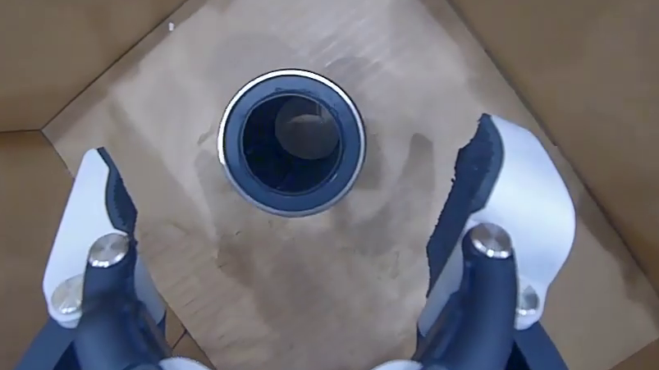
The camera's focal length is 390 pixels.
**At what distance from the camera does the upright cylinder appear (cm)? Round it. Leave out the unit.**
14

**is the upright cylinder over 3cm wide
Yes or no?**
yes

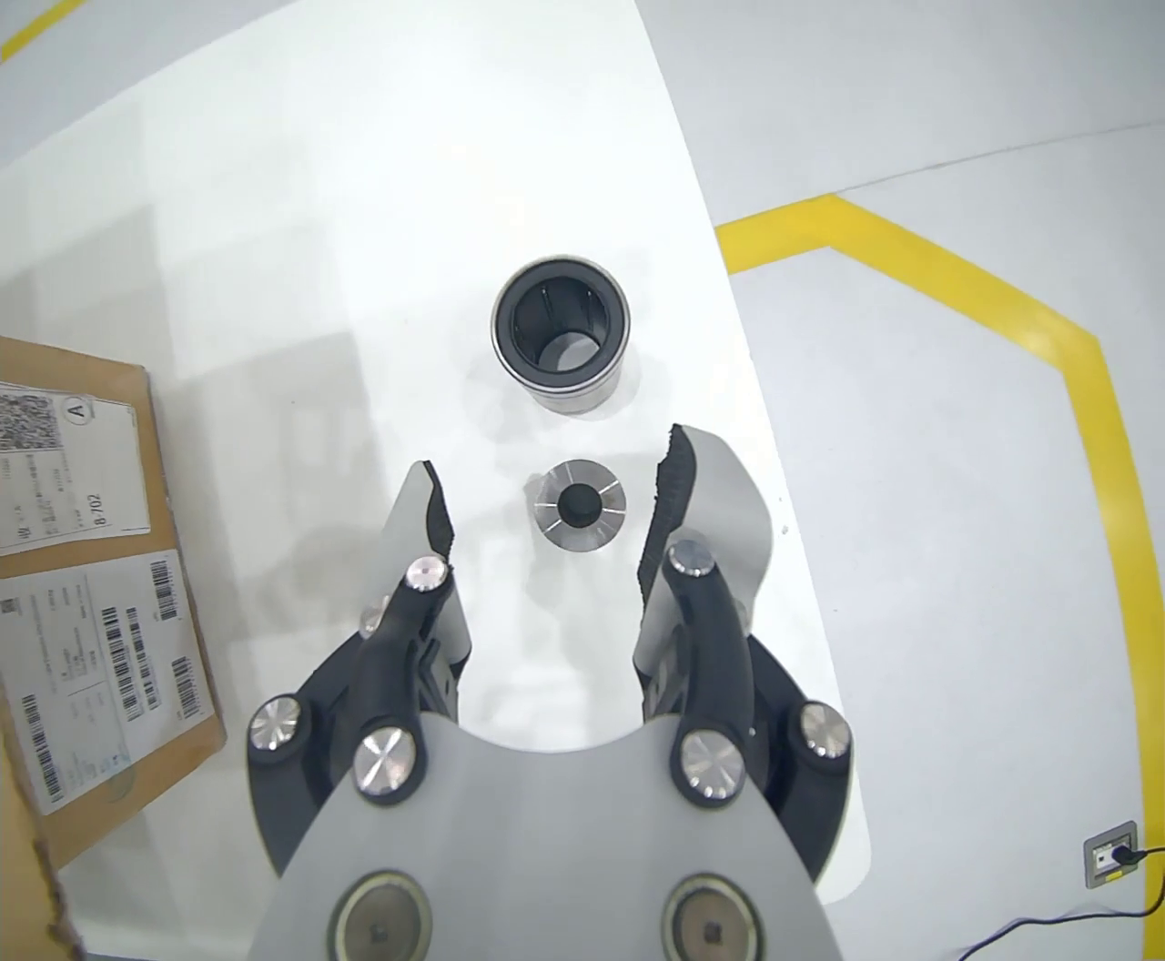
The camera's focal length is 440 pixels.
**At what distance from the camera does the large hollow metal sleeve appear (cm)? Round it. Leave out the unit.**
21

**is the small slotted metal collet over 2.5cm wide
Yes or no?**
yes

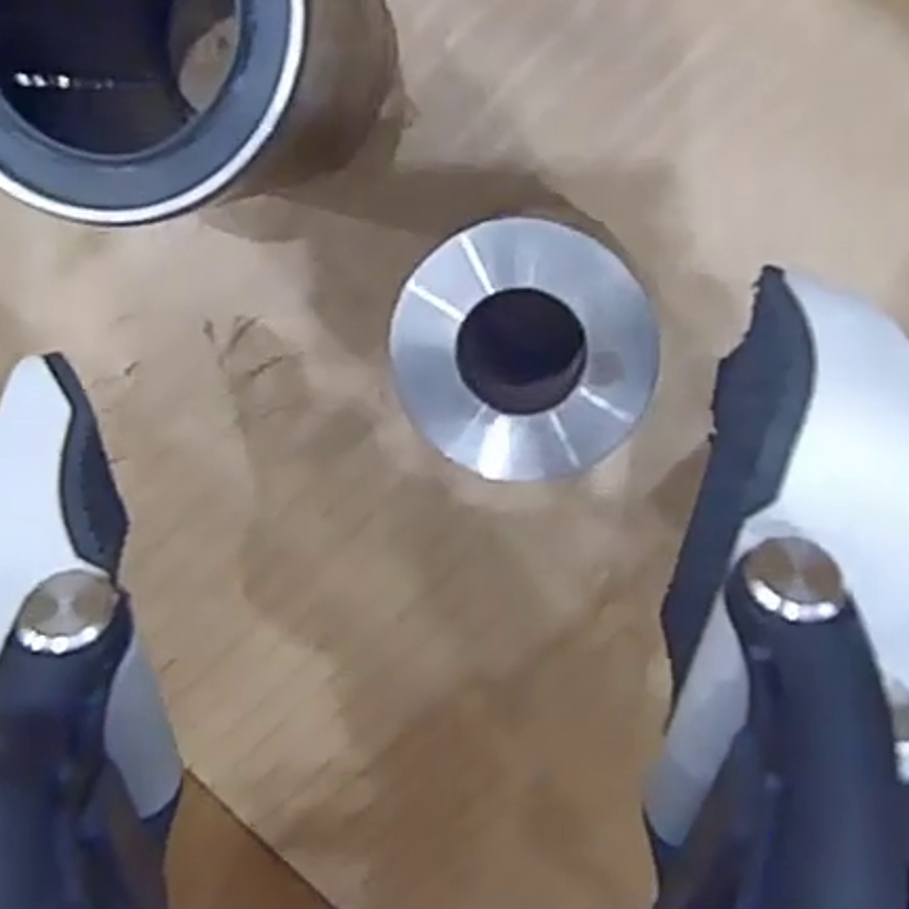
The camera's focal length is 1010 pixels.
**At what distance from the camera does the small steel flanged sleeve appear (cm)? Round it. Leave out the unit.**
15

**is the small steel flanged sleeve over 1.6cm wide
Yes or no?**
yes

